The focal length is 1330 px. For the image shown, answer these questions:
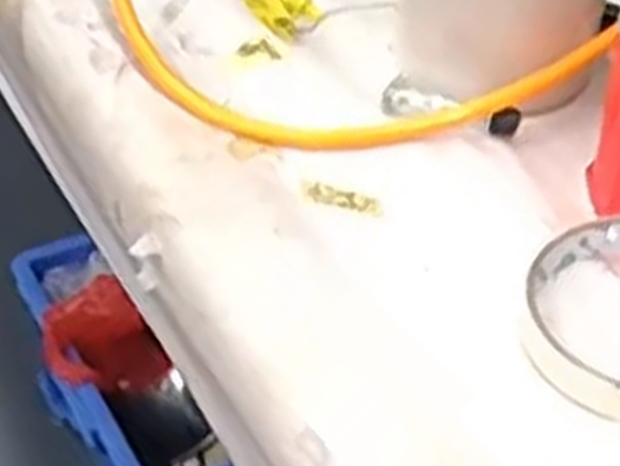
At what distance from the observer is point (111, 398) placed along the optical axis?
123.5 centimetres

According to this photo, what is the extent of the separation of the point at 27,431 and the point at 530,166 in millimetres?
989

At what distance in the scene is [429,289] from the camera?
0.427m

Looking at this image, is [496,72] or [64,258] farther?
[64,258]

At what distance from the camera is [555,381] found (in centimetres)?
39.2

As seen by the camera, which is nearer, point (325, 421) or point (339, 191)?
point (325, 421)

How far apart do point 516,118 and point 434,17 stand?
0.051 m

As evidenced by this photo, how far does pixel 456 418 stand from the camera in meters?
0.382

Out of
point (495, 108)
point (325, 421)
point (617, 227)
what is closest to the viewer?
point (325, 421)

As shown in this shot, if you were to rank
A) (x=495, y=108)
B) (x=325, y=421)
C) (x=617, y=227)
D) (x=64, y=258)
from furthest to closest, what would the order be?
1. (x=64, y=258)
2. (x=495, y=108)
3. (x=617, y=227)
4. (x=325, y=421)

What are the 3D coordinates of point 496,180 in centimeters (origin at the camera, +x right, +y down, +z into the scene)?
(6.7, -1.9, 47.6)

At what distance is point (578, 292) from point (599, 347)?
0.025 m

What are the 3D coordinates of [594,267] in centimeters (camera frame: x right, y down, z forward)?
(9.3, 1.1, 43.4)

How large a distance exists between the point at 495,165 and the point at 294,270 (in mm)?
95

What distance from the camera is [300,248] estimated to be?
44.4cm

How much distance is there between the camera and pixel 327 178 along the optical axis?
483 mm

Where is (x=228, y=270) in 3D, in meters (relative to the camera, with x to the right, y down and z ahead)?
(-0.027, 0.013, 0.443)

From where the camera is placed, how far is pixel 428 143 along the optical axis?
493mm

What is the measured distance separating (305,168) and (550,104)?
0.335 ft

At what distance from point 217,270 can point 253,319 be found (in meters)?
0.029

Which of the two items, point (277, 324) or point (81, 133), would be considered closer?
point (277, 324)

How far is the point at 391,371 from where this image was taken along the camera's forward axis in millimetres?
397

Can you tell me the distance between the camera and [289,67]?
54.0 cm
